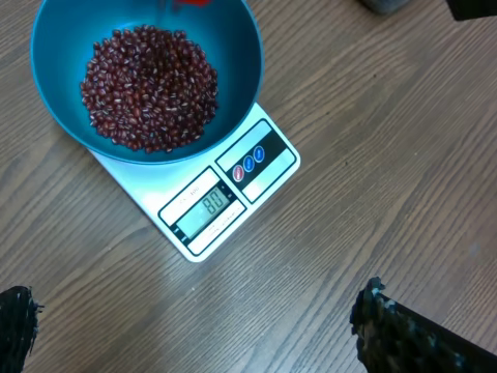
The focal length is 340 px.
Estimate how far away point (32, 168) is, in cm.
31.7
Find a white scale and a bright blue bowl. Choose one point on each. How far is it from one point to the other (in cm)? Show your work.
White scale: at (200, 195), depth ≈ 31.4 cm
Bright blue bowl: at (76, 22), depth ≈ 27.0 cm
Offset in the image plane ≈ 17.3 cm
Depth offset = 31.4 − 27.0 = 4.4 cm
Straight-line distance = √(offset in the image plane² + depth offset²) = √(17.3² + 4.4²) = 17.9 cm
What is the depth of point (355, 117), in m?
0.370
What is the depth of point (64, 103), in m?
0.261
